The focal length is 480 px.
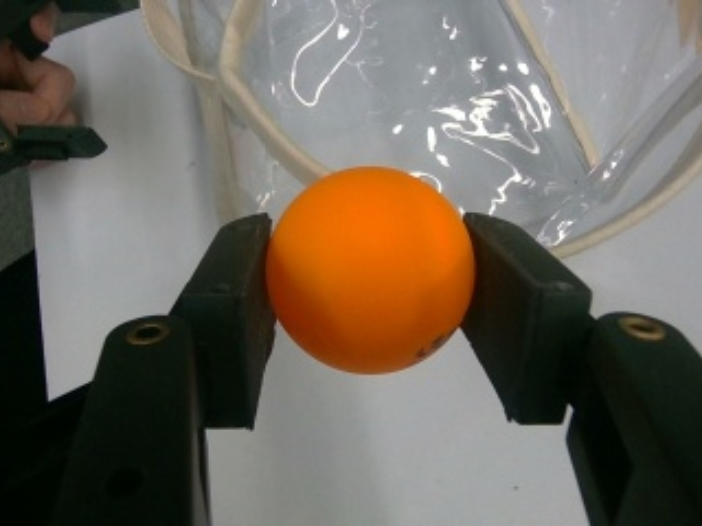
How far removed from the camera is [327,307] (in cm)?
8.9

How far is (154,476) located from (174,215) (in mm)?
322

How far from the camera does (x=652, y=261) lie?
0.308 m

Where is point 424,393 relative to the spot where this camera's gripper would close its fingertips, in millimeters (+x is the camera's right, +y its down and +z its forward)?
(42, 76, 191)

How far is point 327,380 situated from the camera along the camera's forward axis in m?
0.311

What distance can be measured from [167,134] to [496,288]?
335 millimetres

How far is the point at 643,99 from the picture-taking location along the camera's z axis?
324 mm

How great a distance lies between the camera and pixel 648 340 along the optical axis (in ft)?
0.231

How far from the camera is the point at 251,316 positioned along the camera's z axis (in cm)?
8.2

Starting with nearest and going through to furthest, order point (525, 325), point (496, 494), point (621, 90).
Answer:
point (525, 325)
point (496, 494)
point (621, 90)

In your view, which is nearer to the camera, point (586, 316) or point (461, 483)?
point (586, 316)

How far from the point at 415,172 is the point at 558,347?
26.9 cm

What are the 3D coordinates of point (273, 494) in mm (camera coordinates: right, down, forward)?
(-49, 146, 298)

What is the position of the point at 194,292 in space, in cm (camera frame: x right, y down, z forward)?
(-2.5, 0.5, 7.6)

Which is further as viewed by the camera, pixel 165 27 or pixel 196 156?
pixel 196 156

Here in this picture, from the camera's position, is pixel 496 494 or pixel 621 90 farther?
pixel 621 90

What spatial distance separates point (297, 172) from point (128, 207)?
0.942 feet

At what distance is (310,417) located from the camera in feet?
1.007

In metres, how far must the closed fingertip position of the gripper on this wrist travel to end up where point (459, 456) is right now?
0.222

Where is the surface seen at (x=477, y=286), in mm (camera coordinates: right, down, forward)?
(26, 5, 99)

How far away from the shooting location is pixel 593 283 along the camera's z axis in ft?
1.014

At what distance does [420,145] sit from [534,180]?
81 mm

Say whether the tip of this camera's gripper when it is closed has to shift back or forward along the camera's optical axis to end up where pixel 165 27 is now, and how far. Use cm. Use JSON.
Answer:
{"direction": "forward", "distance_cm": 7.8}

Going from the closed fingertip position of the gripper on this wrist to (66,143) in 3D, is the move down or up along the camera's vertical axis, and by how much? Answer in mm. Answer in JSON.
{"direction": "up", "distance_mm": 72}

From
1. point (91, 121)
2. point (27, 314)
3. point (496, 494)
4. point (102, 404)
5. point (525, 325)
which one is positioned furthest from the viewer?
point (27, 314)

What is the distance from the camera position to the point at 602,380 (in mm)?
69

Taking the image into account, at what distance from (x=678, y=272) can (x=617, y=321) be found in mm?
283
